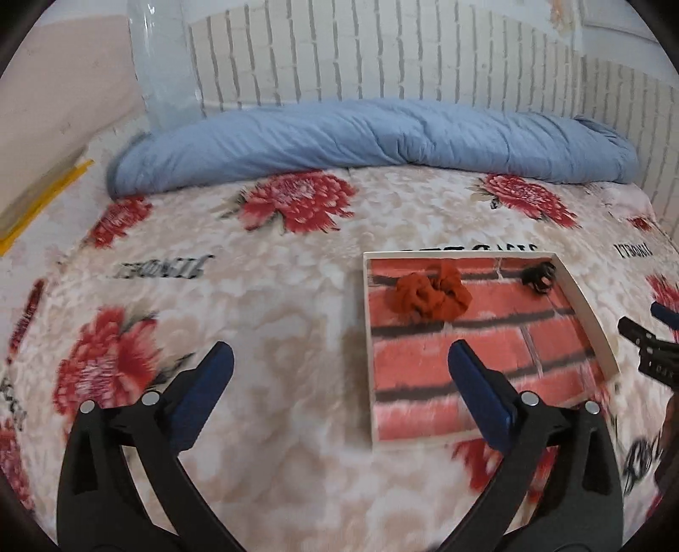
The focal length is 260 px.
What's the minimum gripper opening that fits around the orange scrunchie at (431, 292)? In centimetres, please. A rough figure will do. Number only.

6

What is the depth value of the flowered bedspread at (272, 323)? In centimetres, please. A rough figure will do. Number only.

30

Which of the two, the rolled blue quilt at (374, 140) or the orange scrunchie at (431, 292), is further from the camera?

rolled blue quilt

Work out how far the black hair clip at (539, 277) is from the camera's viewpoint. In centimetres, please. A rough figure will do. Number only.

30

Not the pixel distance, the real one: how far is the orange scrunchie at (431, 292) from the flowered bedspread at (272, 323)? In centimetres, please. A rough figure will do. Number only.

19

